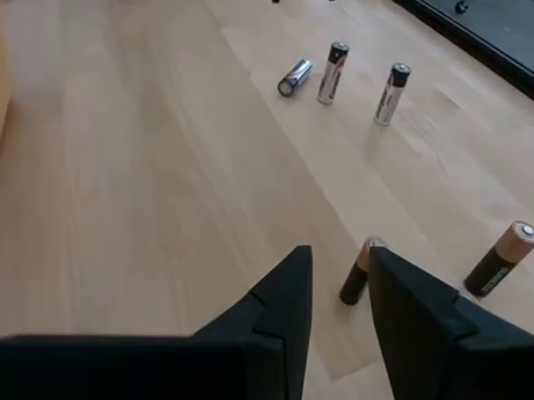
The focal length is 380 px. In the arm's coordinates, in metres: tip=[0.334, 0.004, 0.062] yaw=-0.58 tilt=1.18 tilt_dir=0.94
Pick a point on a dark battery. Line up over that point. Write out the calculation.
Dark battery: at (356, 276)
Spot straight below the gripper: (311, 363)
Offset right in the picture ≈ 0.017 m
Offset up in the picture ≈ 0.030 m
Picture right, in the arm's axes = (cos(yaw), sin(yaw)) = (cos(-0.58), sin(-0.58)) = (0.836, -0.548)
Picture up, in the arm's axes = (-sin(yaw), cos(yaw)) = (0.548, 0.836)
Move = offset right × picture right + offset up × picture up = 0.017 × (0.836, -0.548) + 0.030 × (0.548, 0.836) = (0.031, 0.016) m
Target = tip + move = (0.334, 0.004) + (0.031, 0.016) = (0.365, 0.020) m
Distance to move = √(0.031² + 0.016²) = 0.035 m
Lined up already (within 0.02 m)? 0.035 ≥ 0.02, so no
